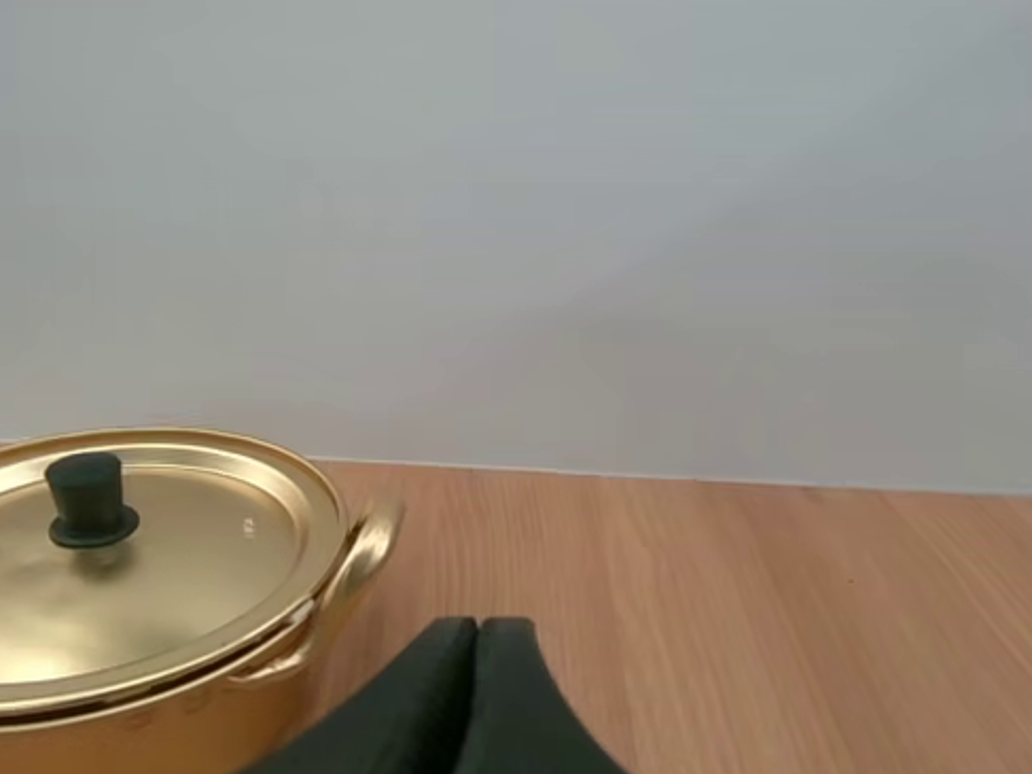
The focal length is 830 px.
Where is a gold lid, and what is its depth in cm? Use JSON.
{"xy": [9, 620], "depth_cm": 23.8}
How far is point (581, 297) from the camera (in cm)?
46.0
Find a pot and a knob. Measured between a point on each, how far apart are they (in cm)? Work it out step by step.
Pot: pixel (113, 605), depth ≈ 24.7 cm
Knob: pixel (94, 514), depth ≈ 26.6 cm
Difference across the image ≈ 3.1 cm
Depth difference = 26.6 - 24.7 = 1.9 cm
Distance = √(difference across the image² + depth difference²) = √(3.1² + 1.9²) = 3.6 cm
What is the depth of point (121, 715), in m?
0.22
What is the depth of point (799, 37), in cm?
40.9
